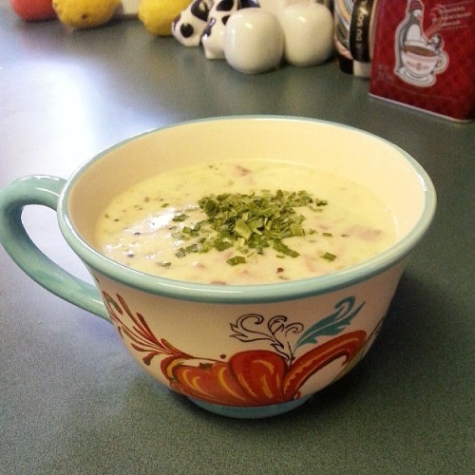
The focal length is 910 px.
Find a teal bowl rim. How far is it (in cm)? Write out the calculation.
Location: (257, 289)
Edges: (75, 252), (423, 235)
Span in the image = √((423 − 75)² + (252 − 235)²) = 348 px
Actual span ≈ 10.0 cm
Distance from the camera = focal length × actual span ÷ span in the image = 910 × 10.0 ÷ 348 = 26.1 cm
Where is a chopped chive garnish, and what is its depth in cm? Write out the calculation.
Location: (247, 222)
Edges: (175, 234), (325, 203)
Span in the image = √((325 − 175)² + (234 − 203)²) = 153 px
Actual span ≈ 5.6 cm
Distance from the camera = focal length × actual span ÷ span in the image = 910 × 5.6 ÷ 153 = 33.3 cm
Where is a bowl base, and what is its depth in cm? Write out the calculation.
Location: (251, 409)
Edges: (190, 400), (311, 396)
Span in the image = √((311 − 190)² + (400 − 396)²) = 121 px
Actual span ≈ 4.1 cm
Distance from the camera = focal length × actual span ÷ span in the image = 910 × 4.1 ÷ 121 = 30.8 cm
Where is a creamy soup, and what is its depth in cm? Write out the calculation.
Location: (243, 223)
Edges: (98, 226), (391, 220)
Span in the image = √((391 − 98)² + (226 − 220)²) = 293 px
Actual span ≈ 10.8 cm
Distance from the camera = focal length × actual span ÷ span in the image = 910 × 10.8 ÷ 293 = 33.5 cm
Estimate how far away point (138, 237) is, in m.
0.330
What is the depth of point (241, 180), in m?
0.370
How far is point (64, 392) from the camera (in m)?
0.330
